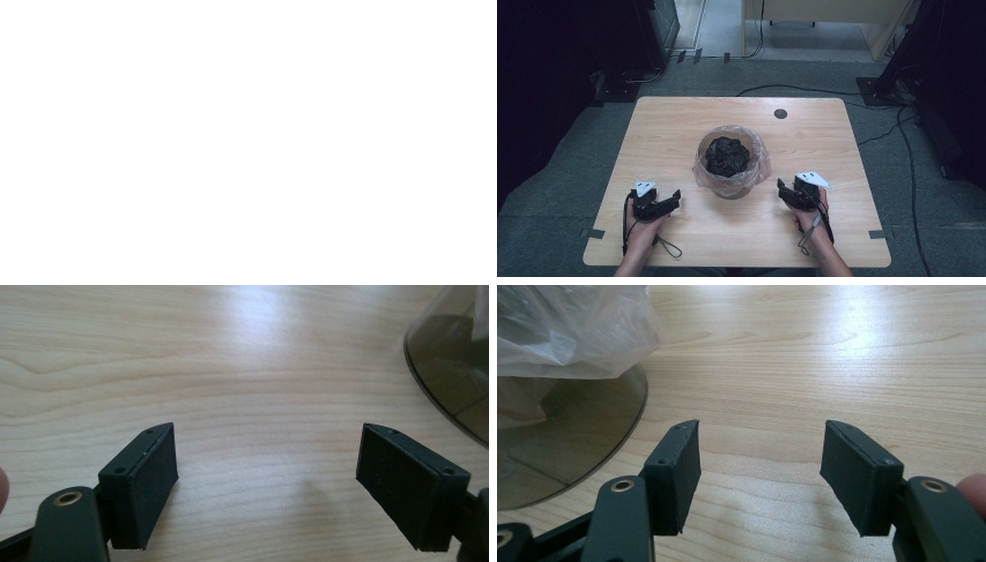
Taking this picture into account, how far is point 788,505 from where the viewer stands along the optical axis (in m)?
0.12

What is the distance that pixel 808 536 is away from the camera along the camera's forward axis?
0.11 m

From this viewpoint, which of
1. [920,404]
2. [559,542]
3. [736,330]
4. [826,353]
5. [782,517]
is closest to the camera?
[559,542]

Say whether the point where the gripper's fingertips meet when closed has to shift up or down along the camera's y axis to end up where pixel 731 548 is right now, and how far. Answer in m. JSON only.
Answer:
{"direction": "down", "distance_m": 0.051}

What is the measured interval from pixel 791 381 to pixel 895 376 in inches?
2.52

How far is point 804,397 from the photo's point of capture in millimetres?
159

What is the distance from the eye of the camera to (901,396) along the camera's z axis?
0.15 metres

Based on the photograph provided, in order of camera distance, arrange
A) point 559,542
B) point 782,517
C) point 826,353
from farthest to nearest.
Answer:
1. point 826,353
2. point 782,517
3. point 559,542

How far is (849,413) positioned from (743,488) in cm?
7.5

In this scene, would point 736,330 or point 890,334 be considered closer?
point 890,334

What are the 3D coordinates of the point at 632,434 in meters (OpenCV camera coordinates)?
(-0.072, 0.007, 0.166)

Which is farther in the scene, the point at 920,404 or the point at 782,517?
the point at 920,404

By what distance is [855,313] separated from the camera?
202 millimetres

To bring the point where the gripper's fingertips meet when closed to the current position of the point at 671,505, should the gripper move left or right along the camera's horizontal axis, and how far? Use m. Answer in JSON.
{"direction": "left", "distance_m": 0.028}

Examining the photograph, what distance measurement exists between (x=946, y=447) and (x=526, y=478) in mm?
238

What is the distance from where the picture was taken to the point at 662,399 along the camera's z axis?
0.18 metres

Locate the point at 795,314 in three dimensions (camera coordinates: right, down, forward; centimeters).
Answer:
(4.7, -9.4, 21.5)

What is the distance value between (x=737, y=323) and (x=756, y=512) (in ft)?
0.54

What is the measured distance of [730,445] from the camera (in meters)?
0.15

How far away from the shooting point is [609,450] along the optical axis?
0.514 feet

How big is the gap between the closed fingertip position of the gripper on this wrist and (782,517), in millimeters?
40

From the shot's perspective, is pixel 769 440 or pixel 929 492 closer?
pixel 929 492

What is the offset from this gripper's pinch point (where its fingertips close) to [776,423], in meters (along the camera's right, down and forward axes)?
(0.013, -0.006, 0.038)

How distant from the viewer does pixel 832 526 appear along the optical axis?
0.11m

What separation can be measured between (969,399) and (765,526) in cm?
13.2

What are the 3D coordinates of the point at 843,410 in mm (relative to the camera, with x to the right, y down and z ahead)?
(61, -8, 148)

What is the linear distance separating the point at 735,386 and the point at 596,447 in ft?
0.32
